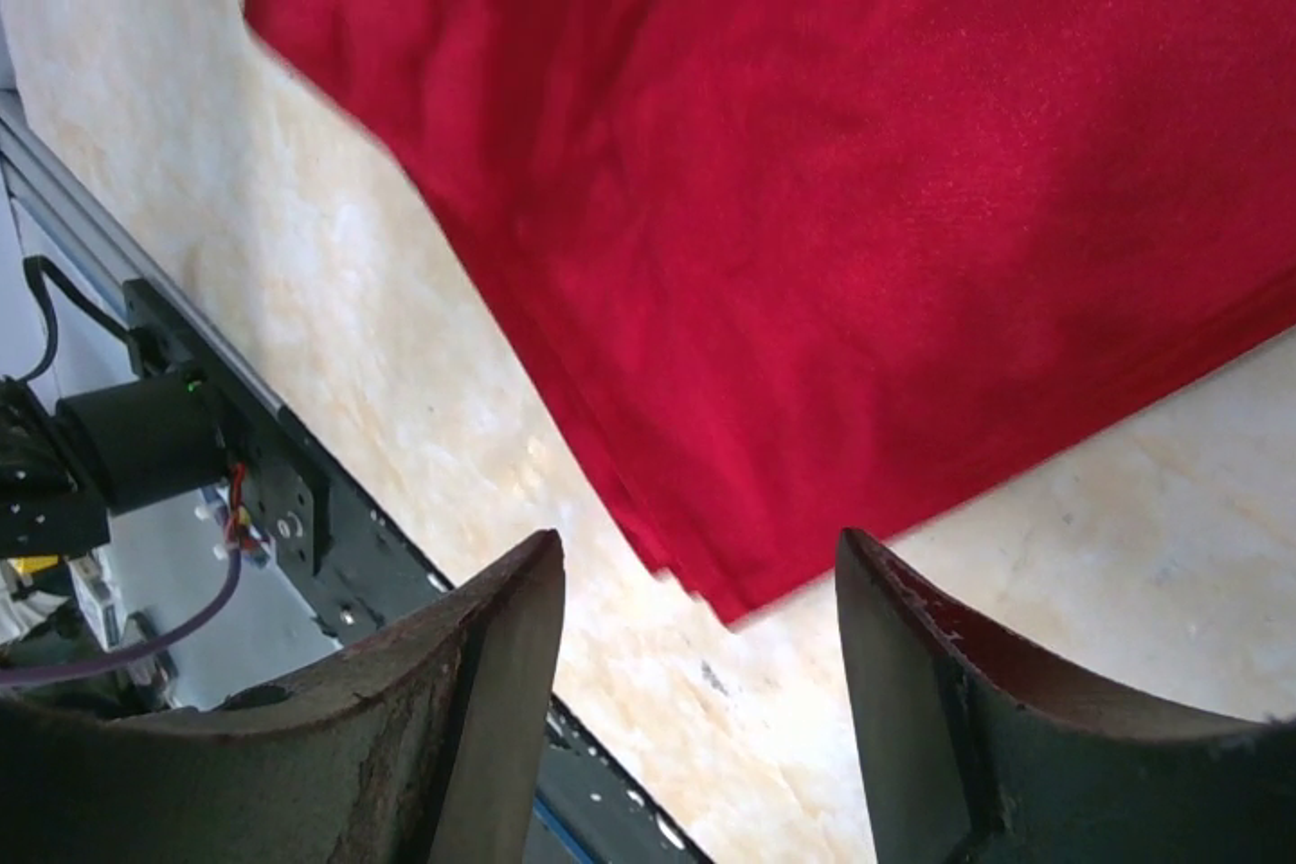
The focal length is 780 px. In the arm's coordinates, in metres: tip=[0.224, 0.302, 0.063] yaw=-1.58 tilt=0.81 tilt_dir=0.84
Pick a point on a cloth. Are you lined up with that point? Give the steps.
Cloth: pixel (864, 234)
Where the gripper would land, going straight down: (830, 465)
Offset right in the image ≈ 0.006 m
Offset up in the image ≈ 0.054 m
Image right, in the arm's axes = (cos(yaw), sin(yaw)) = (cos(-1.58), sin(-1.58)) = (-0.009, -1.000)
Image up, in the arm's axes = (-sin(yaw), cos(yaw)) = (1.000, -0.009)
Move = offset right × image right + offset up × image up = 0.006 × (-0.009, -1.000) + 0.054 × (1.000, -0.009) = (0.054, -0.006) m
Goal = tip + move = (0.224, 0.302) + (0.054, -0.006) = (0.278, 0.296) m
Distance to move = √(0.054² + (-0.006)²) = 0.054 m
Lined up (within 0.02 m)? 0.054 ≥ 0.02, so no
